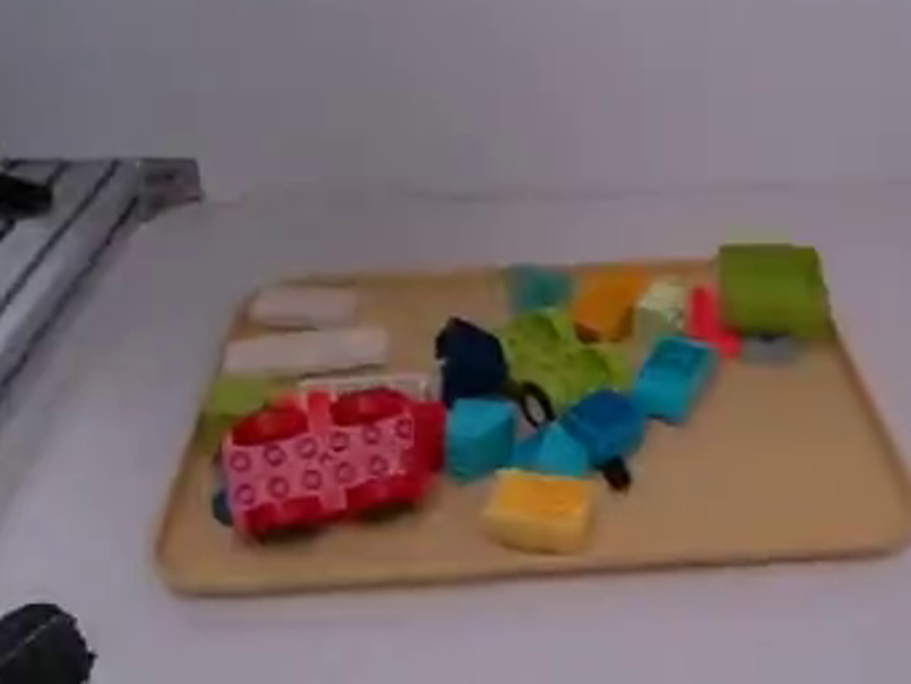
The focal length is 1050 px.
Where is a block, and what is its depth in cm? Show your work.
Location: (535, 514)
Endpoints: (488, 505), (591, 521)
Span in the image = sqrt((591 - 488)^2 + (521 - 505)^2) = 104 px
True span ≈ 5.0 cm
Distance from the camera = focal length * true span / span in the image = 1050 * 5.0 / 104 = 50.5 cm
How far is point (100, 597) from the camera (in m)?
0.490
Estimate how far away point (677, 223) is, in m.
0.794
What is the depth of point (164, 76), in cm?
78.2
